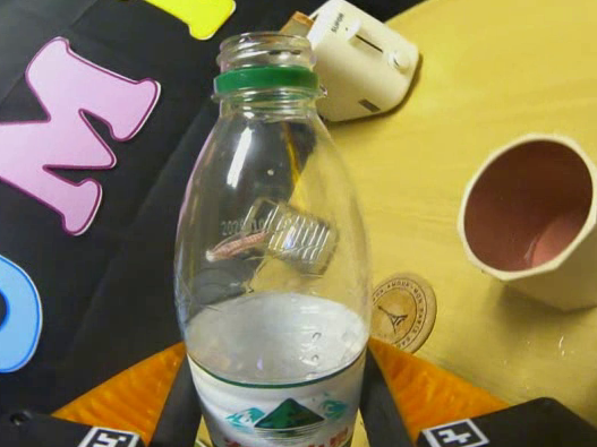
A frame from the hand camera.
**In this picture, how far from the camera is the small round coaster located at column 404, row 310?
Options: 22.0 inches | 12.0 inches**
12.0 inches

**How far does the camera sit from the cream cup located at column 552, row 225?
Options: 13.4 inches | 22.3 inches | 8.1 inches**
8.1 inches

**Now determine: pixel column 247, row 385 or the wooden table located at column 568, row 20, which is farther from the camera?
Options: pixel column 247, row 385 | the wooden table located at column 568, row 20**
the wooden table located at column 568, row 20

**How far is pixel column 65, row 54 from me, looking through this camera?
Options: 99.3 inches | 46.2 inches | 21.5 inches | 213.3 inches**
21.5 inches

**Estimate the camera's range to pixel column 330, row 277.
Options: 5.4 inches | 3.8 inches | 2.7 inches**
3.8 inches

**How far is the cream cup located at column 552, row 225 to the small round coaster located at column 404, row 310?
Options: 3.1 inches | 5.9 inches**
5.9 inches

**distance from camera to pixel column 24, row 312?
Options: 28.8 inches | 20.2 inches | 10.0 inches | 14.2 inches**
20.2 inches

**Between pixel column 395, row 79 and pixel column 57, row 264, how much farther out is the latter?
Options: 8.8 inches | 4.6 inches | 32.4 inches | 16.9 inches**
4.6 inches

